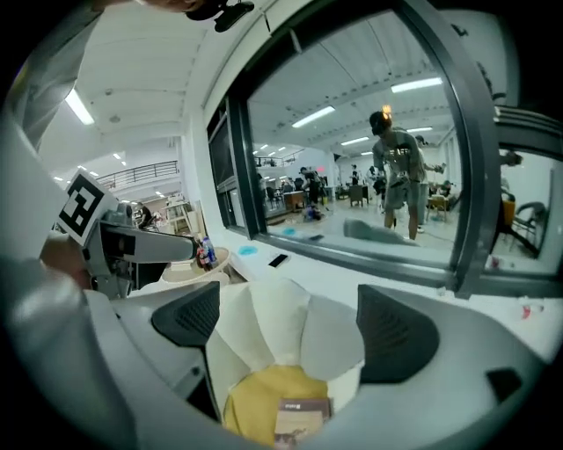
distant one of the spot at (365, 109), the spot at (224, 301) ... spot at (365, 109)
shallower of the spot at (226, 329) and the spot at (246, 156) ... spot at (226, 329)
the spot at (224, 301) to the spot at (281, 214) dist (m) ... 3.84
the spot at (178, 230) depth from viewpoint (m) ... 3.22
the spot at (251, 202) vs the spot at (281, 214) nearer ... spot at (251, 202)
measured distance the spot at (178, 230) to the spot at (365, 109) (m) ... 6.27
